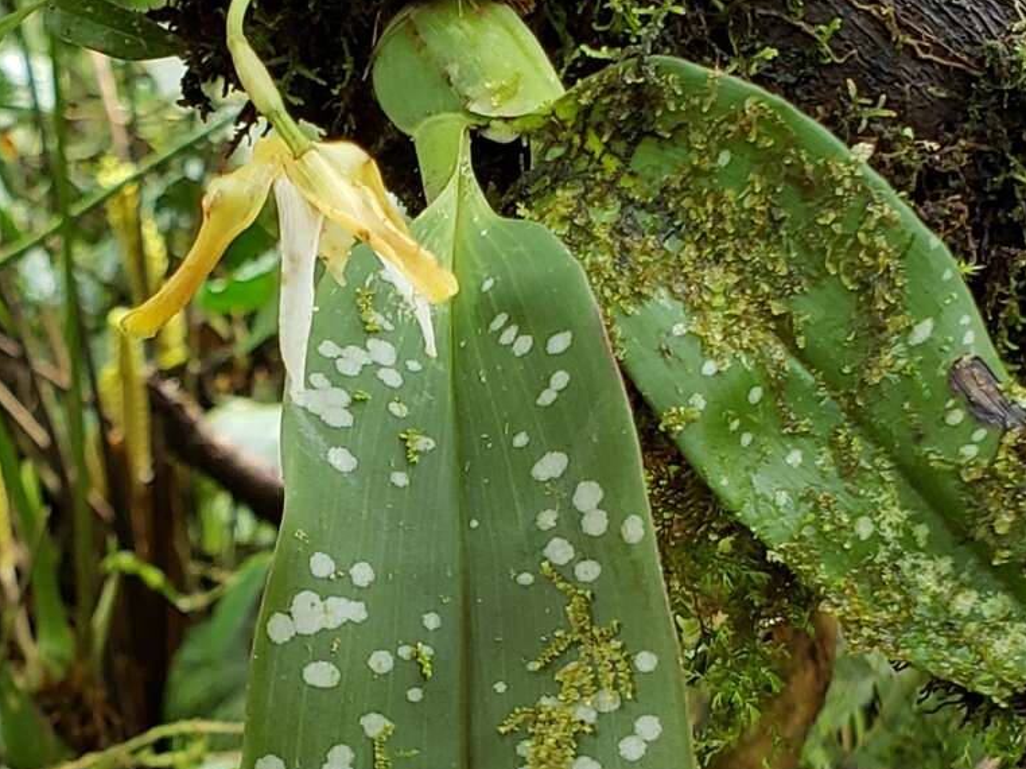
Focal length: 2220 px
In the real world, how wide is the wilted yellow flower, in cm? Answer: About 4 cm
What's the depth of the wilted yellow flower in this frame, in cm? Answer: About 33 cm
